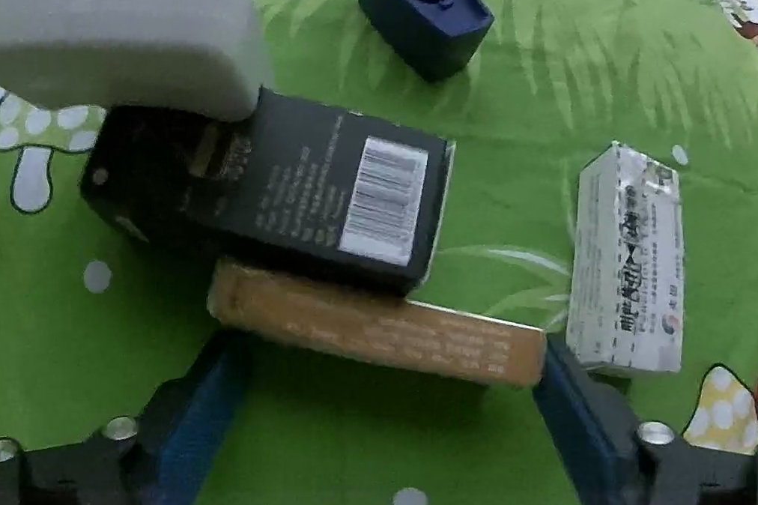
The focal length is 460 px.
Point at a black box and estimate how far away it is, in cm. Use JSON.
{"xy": [313, 189], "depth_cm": 9.9}
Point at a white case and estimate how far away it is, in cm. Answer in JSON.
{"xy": [109, 34], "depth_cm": 6.5}
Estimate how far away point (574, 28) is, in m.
0.190
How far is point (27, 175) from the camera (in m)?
0.119
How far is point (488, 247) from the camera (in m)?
0.144
